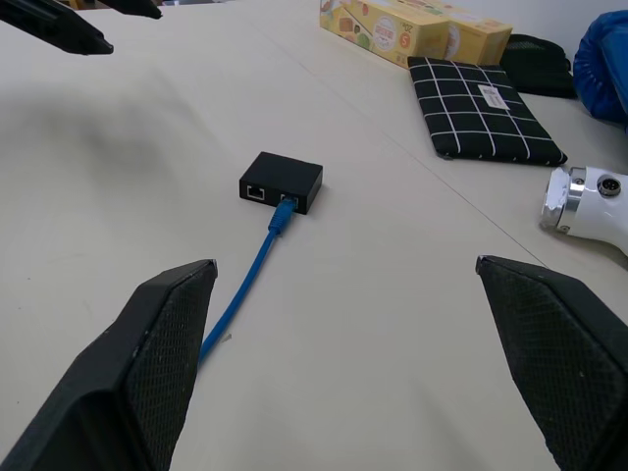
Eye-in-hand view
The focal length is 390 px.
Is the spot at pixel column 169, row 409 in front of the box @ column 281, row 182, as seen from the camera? yes
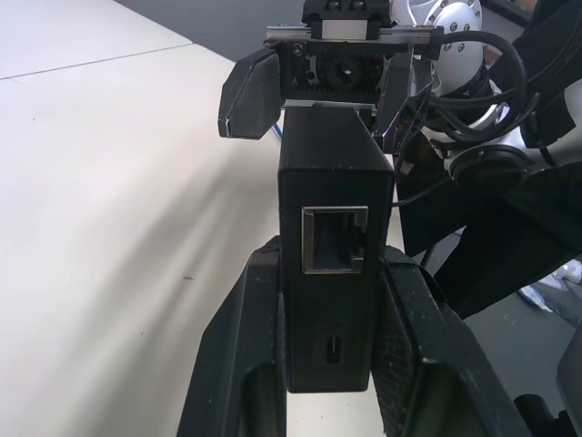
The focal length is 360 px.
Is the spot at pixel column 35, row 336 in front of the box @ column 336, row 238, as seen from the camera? no
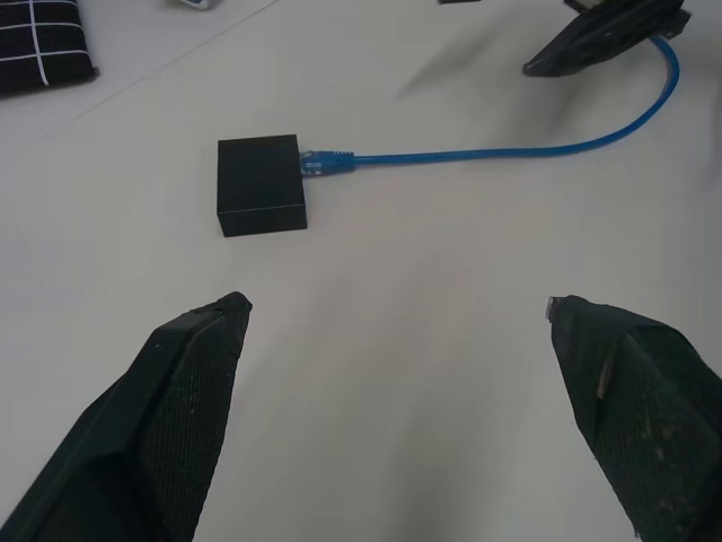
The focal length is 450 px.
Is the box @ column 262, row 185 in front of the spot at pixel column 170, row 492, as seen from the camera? no
